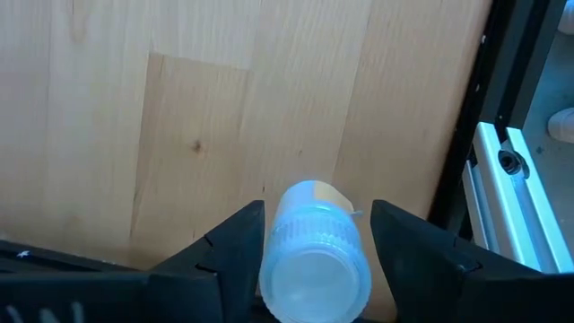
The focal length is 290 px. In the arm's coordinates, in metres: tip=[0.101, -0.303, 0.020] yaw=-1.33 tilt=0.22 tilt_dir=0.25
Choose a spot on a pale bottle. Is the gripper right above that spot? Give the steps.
Pale bottle: at (314, 251)
Going straight down, the gripper lands at: (316, 214)
Offset right in the picture ≈ -0.003 m
Offset up in the picture ≈ 0.000 m
Picture right, in the arm's axes = (cos(yaw), sin(yaw)) = (cos(-1.33), sin(-1.33)) = (0.238, -0.971)
Picture up, in the arm's axes = (-sin(yaw), cos(yaw)) = (0.971, 0.238)
Move = offset right × picture right + offset up × picture up = -0.003 × (0.238, -0.971) + 0.000 × (0.971, 0.238) = (-0.001, 0.003) m
Target = tip + move = (0.101, -0.303) + (-0.001, 0.003) = (0.100, -0.300) m
Distance to move = √((-0.001)² + 0.003²) = 0.003 m
Lined up (within 0.02 m)? 0.003 < 0.02, so yes
